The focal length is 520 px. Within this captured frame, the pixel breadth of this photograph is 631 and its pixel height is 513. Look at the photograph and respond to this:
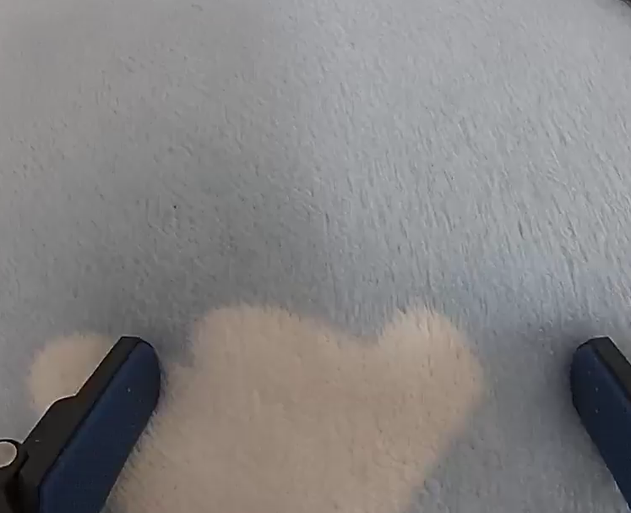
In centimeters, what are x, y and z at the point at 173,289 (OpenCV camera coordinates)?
(-3.3, 0.8, 11.8)

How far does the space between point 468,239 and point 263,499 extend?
2.93 inches

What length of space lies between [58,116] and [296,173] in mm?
83

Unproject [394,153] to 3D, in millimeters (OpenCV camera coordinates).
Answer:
(21, -27, 135)

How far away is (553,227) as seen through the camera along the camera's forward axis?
12.0 centimetres

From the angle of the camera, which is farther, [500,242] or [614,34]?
[614,34]

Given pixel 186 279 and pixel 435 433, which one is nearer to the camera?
pixel 435 433

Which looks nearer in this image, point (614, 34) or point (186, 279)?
point (186, 279)

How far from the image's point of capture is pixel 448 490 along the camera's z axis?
0.09 meters

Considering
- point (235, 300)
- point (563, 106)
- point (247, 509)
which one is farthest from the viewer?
point (563, 106)

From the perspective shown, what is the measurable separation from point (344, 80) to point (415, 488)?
11.4 cm

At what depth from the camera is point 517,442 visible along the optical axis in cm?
9.6

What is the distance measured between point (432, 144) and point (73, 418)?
109 millimetres

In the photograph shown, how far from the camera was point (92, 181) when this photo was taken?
0.13 metres

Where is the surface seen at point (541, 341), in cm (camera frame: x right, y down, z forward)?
(4.9, 1.9, 10.6)

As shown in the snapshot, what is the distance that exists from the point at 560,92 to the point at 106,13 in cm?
16.9

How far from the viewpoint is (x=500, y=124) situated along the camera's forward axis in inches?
5.43

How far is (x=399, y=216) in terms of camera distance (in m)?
0.12

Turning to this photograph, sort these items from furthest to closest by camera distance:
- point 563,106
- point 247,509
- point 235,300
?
point 563,106 → point 235,300 → point 247,509

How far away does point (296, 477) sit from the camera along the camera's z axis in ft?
0.32

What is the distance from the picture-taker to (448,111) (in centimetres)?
14.1

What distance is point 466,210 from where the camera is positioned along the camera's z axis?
0.408 ft

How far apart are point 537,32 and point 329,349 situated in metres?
0.13
